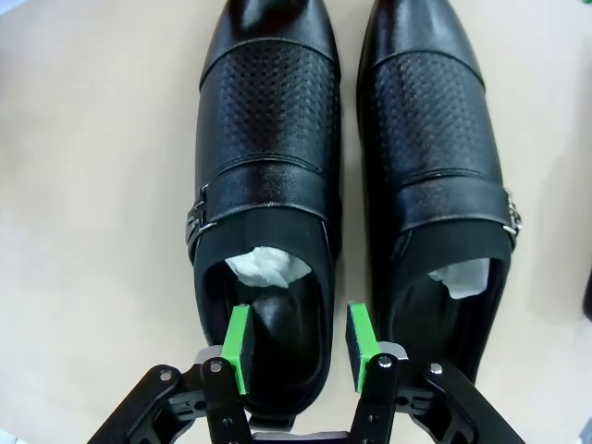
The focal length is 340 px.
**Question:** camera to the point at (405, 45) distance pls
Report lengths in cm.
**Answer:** I'd say 15.7 cm.

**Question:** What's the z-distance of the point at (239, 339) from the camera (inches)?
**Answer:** 4.5 in or so.

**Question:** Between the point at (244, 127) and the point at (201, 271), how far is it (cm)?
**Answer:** Around 7.0 cm, point to point.

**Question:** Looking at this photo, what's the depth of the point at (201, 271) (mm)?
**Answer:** That's 145 mm.

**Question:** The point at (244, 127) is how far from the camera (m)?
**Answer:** The depth is 0.151 m.

